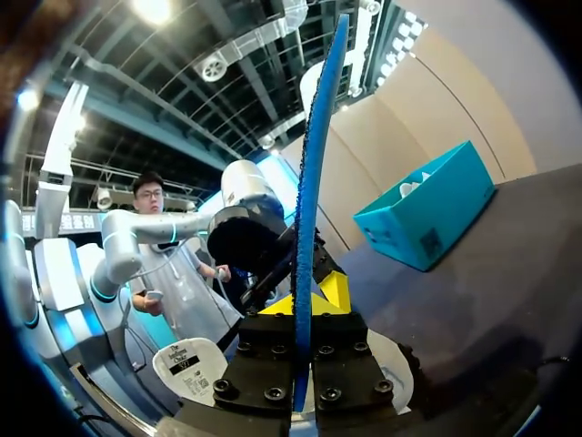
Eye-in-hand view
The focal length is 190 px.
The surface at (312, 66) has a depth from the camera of 355 centimetres.
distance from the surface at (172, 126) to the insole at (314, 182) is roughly 537 centimetres
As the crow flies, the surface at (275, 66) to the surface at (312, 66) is 92 centimetres.
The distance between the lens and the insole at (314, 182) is 7 centimetres.
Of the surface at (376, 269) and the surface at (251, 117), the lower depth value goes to the surface at (376, 269).
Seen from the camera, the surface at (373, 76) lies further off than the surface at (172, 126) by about 56 centimetres.
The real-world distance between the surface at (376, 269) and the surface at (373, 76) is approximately 597 centimetres.
